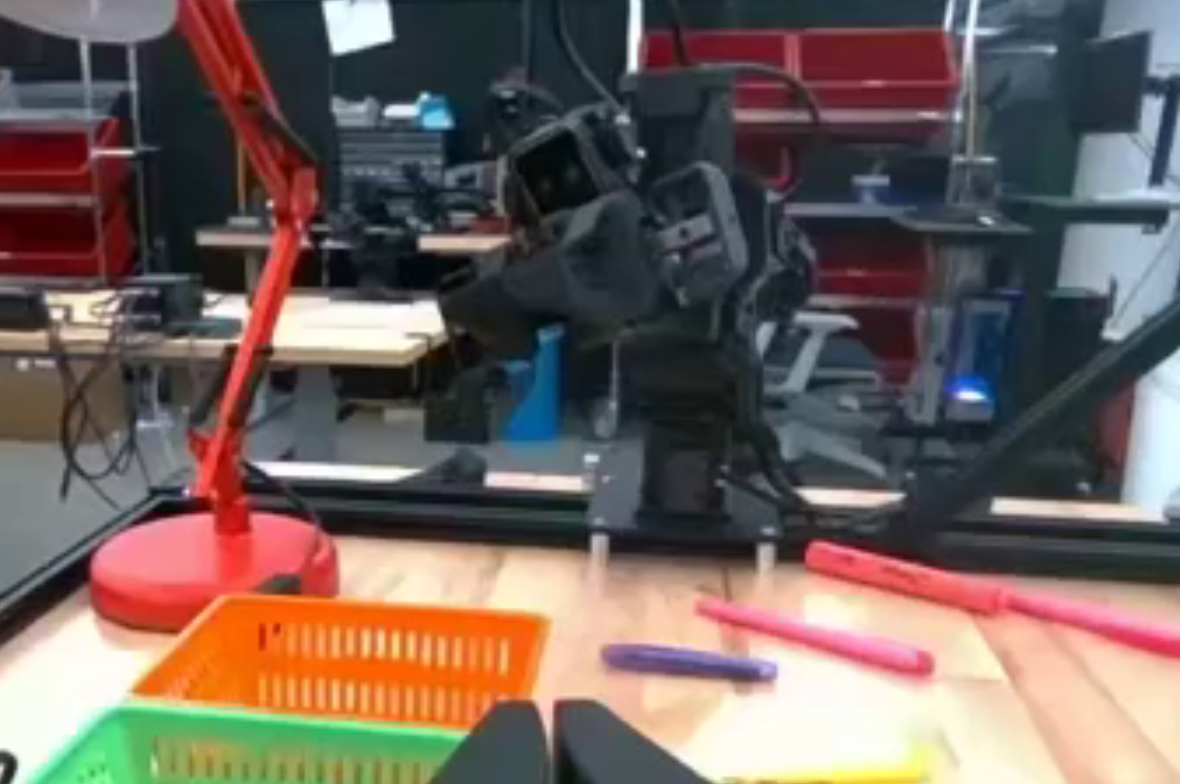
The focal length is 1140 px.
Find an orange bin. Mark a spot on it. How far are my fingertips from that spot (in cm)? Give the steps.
Where the fingertips would meet: pixel (555, 761), depth: about 11.0 cm
Orange bin: pixel (295, 656), depth: about 52.4 cm
Forward = object depth - fingertip depth = 52.4 - 11.0 = 41.4 cm
Right of the fingertips: about -8.2 cm
Down from the fingertips: about 2.4 cm
Distance = sqrt(forward^2 + right^2 + down^2) = sqrt(41.4^2 + (-8.2)^2 + 2.4^2) = 42.3 cm
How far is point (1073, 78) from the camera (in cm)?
365.1
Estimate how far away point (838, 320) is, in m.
3.896
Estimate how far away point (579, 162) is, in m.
0.589
